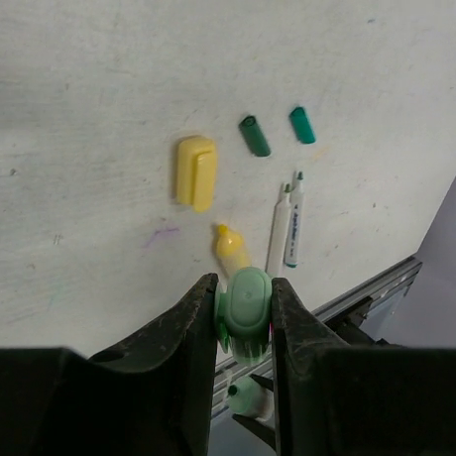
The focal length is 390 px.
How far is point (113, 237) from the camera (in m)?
0.23
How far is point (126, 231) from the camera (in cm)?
23.9
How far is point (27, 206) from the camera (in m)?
0.19
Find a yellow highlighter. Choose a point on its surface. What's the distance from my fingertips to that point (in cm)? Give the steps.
Where the fingertips would meet: pixel (246, 285), depth: about 14.9 cm
Yellow highlighter: pixel (195, 151), depth: about 22.6 cm
Ahead = object depth - fingertip depth = 22.6 - 14.9 = 7.7 cm
Right of the fingertips: about -3.2 cm
Down from the fingertips: about -6.9 cm
Total distance = sqrt(ahead^2 + right^2 + down^2) = sqrt(7.7^2 + (-3.2)^2 + (-6.9)^2) = 10.8 cm
